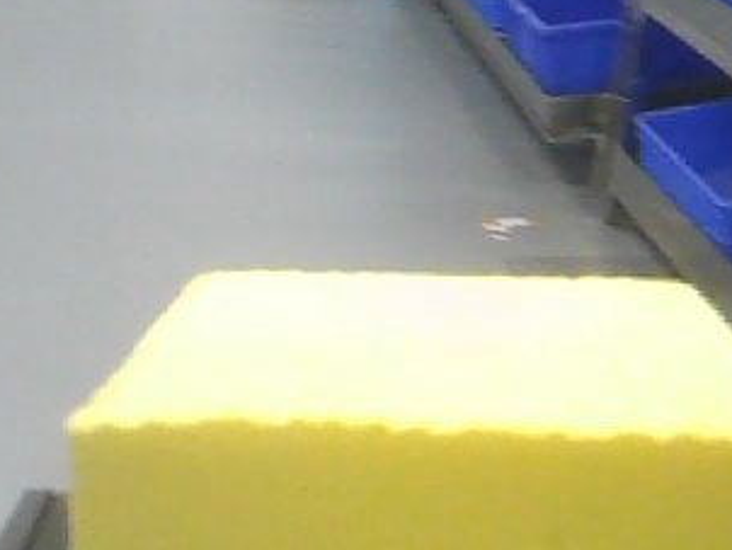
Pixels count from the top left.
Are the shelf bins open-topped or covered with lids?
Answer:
The bins are open-topped.
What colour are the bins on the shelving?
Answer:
The bins on the shelving are blue.
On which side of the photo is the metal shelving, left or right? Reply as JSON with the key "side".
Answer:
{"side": "right"}
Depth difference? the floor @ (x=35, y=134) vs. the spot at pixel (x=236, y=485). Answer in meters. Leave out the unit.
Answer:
2.45
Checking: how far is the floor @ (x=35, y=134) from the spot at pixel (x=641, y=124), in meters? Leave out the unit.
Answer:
1.24
